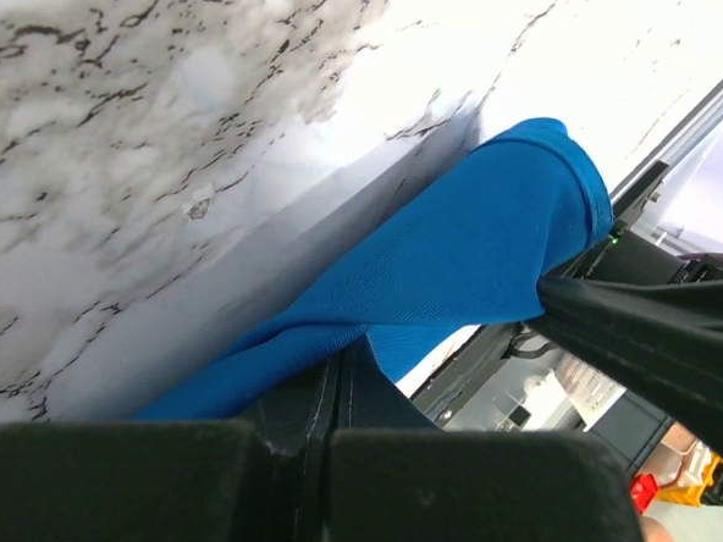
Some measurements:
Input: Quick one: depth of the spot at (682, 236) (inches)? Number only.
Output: 25.8
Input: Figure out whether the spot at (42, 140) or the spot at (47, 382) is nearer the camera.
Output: spot at (42, 140)
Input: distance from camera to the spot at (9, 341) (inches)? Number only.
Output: 3.1
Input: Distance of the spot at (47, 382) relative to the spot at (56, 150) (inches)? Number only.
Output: 1.8
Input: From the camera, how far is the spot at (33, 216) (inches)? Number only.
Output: 2.7
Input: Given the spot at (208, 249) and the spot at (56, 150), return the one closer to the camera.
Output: spot at (56, 150)
